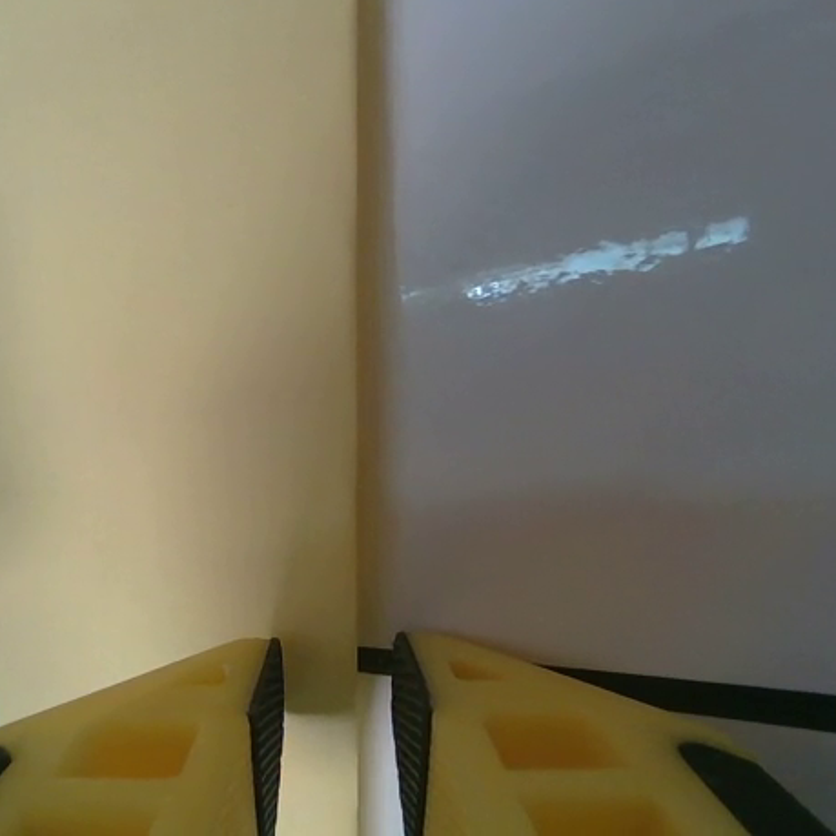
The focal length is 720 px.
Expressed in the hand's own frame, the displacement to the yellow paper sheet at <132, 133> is 0.028 metres left, 0.062 metres up and 0.033 metres forward.
